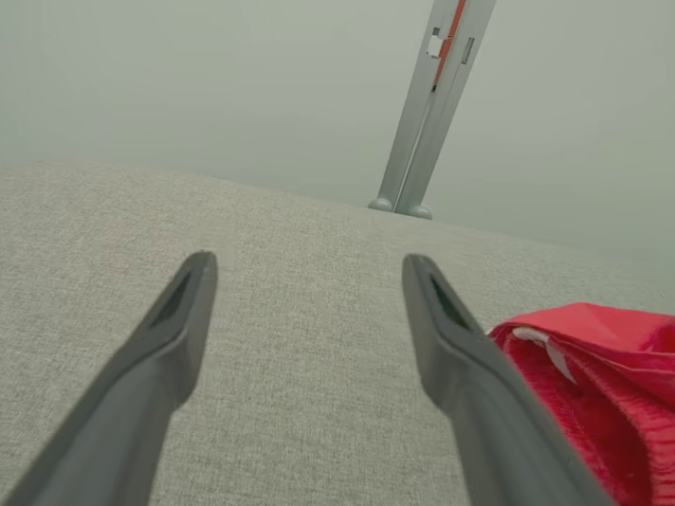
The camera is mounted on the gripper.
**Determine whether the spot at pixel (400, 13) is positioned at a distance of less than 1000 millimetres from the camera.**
yes

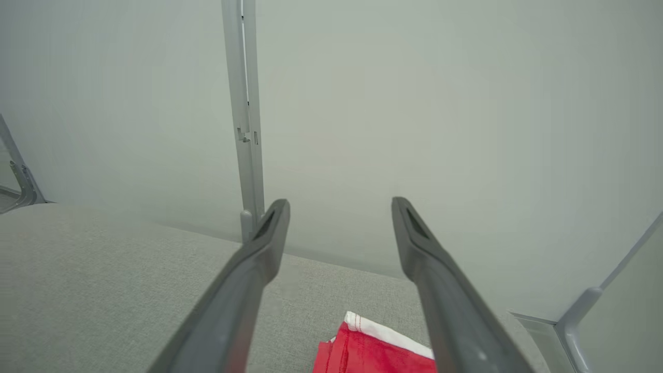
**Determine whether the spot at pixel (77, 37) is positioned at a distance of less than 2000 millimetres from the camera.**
yes

